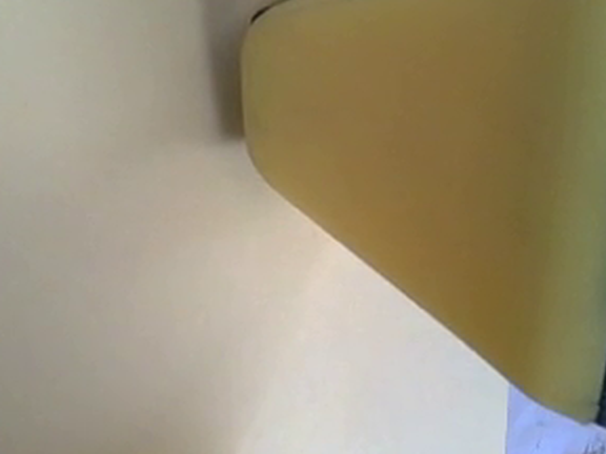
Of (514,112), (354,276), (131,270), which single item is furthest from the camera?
(354,276)

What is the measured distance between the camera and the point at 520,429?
0.14m

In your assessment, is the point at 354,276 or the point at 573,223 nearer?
the point at 573,223

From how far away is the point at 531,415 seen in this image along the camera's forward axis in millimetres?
146

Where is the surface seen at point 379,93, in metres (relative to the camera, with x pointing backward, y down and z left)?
(-0.065, -0.010, -0.006)

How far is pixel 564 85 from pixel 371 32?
0.02 meters

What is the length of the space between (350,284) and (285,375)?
14mm

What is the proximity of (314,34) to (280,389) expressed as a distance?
45 millimetres

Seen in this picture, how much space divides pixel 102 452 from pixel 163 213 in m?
0.02

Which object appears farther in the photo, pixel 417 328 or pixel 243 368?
pixel 417 328

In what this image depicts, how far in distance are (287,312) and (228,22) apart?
0.03 meters

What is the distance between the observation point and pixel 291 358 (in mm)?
97

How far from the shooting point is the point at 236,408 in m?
0.09

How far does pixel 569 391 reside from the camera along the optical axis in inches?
2.43

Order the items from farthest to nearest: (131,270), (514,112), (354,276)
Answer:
1. (354,276)
2. (131,270)
3. (514,112)

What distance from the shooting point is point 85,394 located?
0.08 m

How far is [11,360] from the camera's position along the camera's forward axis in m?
0.07

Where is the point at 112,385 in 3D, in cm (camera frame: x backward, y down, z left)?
(-7.9, 1.6, 1.9)

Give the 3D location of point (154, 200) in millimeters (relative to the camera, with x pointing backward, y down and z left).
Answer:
(-79, -2, 14)

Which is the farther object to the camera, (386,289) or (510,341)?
(386,289)

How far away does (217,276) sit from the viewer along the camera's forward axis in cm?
8.7

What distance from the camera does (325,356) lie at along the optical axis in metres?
0.10
